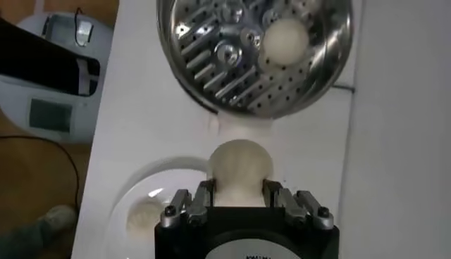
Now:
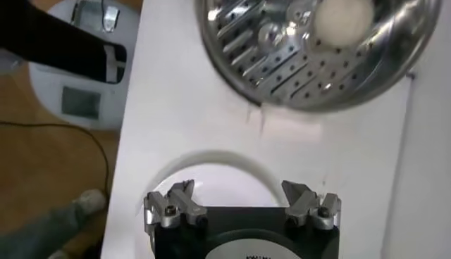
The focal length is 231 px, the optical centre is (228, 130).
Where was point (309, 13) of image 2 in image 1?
[258, 36]
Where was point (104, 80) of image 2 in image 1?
[76, 93]
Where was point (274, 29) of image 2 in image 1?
[230, 50]
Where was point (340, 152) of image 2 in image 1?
[295, 156]
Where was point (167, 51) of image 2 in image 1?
[138, 66]
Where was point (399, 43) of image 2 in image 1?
[331, 63]
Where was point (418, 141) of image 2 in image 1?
[360, 145]
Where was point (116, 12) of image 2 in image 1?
[90, 27]
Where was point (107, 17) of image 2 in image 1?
[80, 32]
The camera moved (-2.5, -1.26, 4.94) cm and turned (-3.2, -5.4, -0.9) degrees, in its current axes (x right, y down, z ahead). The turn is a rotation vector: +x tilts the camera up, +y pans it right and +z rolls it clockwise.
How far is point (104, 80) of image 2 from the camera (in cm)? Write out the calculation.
Match in image 1: (76, 93)
Lens distortion: small
Corrected for the turn = (76, 93) rotated by (3.2, 5.4, 0.9) degrees = (105, 80)
Parallax in x = 105 - 104 = 1 px, too small to triangulate
Depth by eye: about 97.7 cm
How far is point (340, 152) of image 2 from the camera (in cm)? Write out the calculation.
Match in image 1: (295, 156)
Lens distortion: small
Corrected for the turn = (295, 156) rotated by (3.2, 5.4, 0.9) degrees = (319, 145)
Parallax in x = 319 - 340 = -21 px
Pixels from centre = 319 - 228 = 91 px
Depth = (focal length * move right - pixels from centre * move ahead) / parallax = (231 * (-2.5) - 91 * 4.94) / (-21) = (-577.5 - 449.54) / (-21) = -1027.04 / (-21) = 48.9 cm
